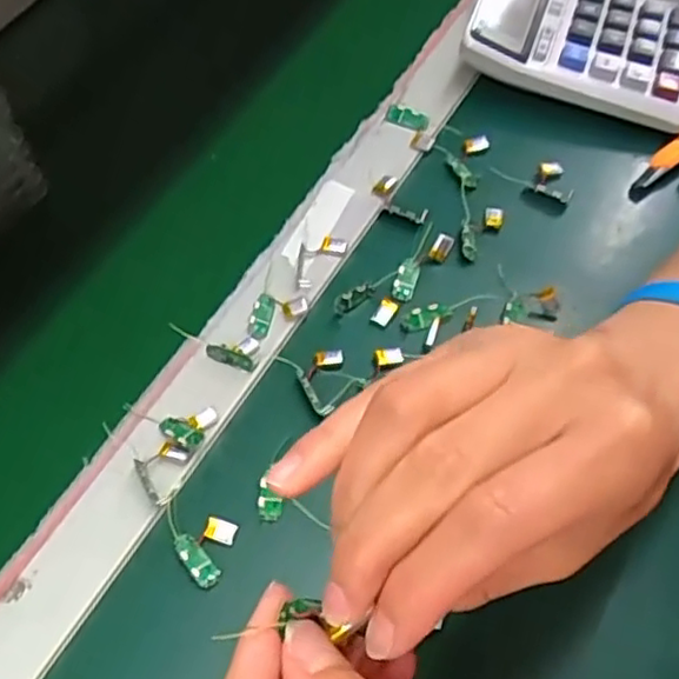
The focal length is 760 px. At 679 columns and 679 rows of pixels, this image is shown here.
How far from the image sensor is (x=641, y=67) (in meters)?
0.491

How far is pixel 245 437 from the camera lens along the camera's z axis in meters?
0.389

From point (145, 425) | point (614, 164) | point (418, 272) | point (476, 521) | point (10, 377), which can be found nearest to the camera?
point (476, 521)

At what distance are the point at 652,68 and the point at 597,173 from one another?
2.97 inches

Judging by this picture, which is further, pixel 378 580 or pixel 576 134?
pixel 576 134

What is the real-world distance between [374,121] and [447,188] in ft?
0.257

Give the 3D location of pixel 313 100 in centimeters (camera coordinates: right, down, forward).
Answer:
(-5.1, -45.7, 147.7)

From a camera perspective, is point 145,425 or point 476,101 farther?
point 476,101

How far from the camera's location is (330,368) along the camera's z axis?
40.9cm

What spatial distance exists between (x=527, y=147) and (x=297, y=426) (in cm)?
24.2

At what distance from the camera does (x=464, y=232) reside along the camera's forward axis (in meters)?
0.452

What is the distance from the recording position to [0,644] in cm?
33.5

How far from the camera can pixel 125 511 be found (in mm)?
363

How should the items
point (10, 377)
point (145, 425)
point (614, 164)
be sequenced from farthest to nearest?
point (10, 377), point (614, 164), point (145, 425)

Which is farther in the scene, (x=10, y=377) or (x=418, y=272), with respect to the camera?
(x=10, y=377)

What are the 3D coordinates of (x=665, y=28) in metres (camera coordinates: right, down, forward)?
(0.212, -0.202, 0.513)

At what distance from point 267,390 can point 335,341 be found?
0.052 m

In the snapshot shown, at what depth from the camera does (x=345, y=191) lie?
47.8 centimetres

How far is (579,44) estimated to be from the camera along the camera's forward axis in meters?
0.499

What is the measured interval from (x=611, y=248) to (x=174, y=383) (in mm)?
265

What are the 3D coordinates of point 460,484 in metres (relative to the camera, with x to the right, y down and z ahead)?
(0.028, 0.034, 0.178)

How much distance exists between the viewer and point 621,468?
0.588 ft

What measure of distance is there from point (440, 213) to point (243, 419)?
0.173 m
